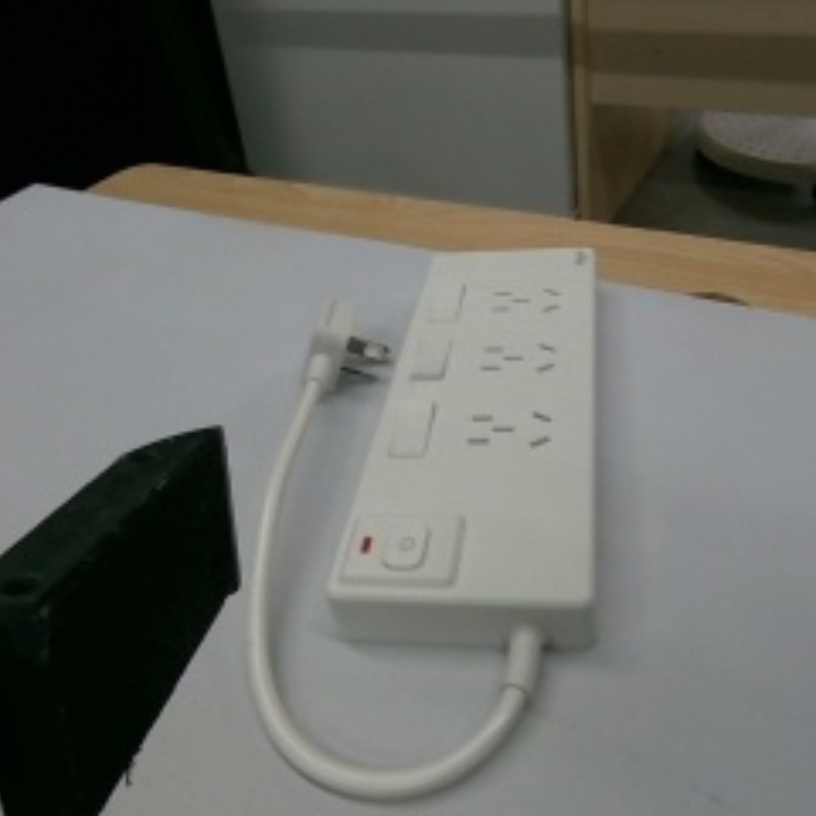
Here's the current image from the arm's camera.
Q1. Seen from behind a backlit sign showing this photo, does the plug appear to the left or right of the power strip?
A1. right

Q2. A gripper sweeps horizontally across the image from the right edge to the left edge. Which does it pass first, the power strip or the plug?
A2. the power strip

